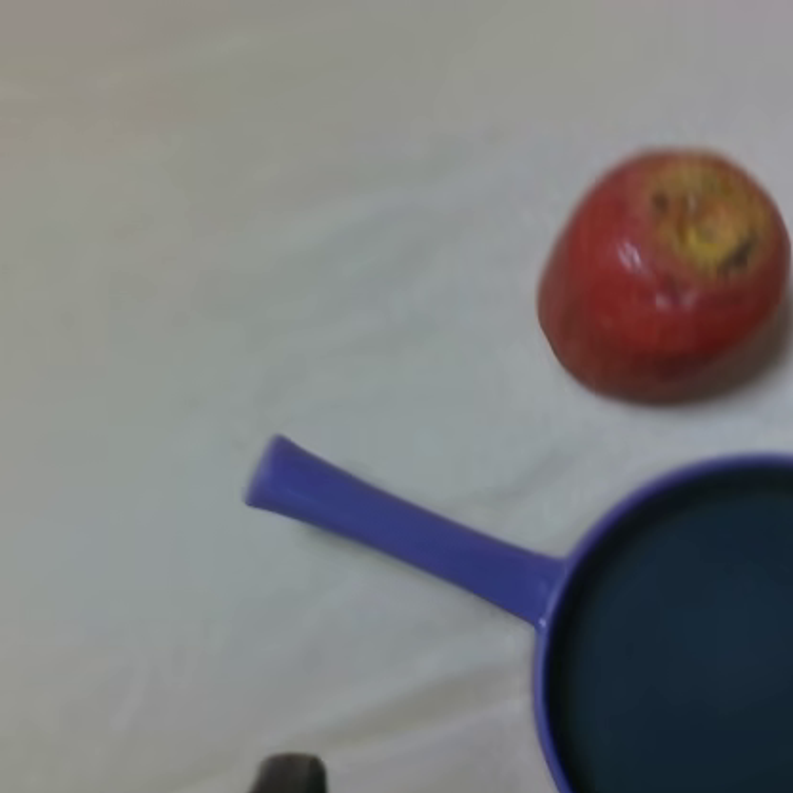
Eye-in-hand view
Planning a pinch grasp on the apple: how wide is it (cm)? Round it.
8
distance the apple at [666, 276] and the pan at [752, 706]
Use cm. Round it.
14
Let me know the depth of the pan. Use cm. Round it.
37
